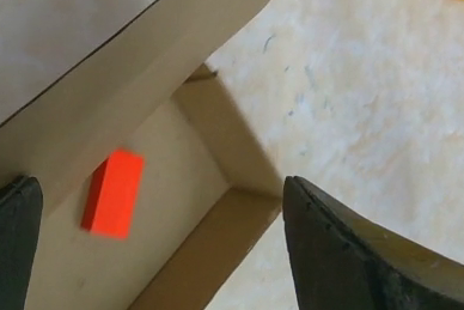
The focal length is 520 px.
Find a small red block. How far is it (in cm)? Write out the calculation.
Position in the image: (118, 174)
Endpoints: (104, 234), (121, 151)
Size in the image = √((121 − 104)² + (234 − 151)²) = 85 px
Physical size ≈ 4.9 cm
Depth = focal length × physical size ÷ size in the image = 520 × 4.9 ÷ 85 = 30.0 cm
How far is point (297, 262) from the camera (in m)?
0.134
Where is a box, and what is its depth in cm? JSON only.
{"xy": [121, 293], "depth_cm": 31.4}
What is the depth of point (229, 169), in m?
0.355
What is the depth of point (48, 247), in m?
0.289
